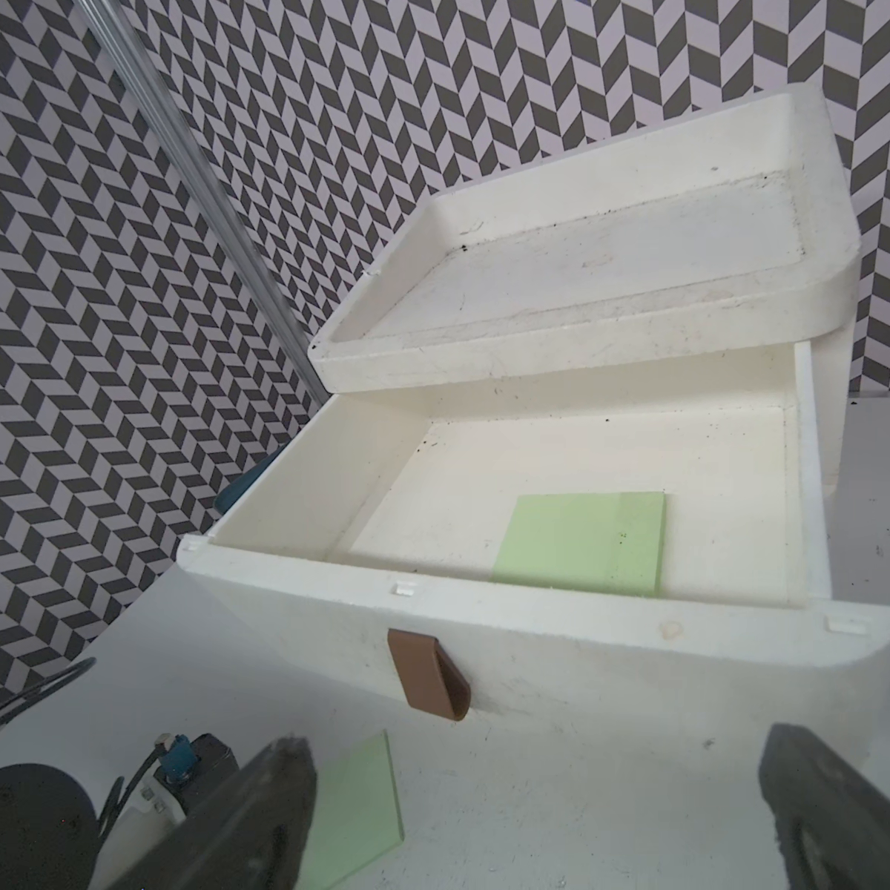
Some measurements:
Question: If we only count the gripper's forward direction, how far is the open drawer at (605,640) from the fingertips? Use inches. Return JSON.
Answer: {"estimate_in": 1.4}

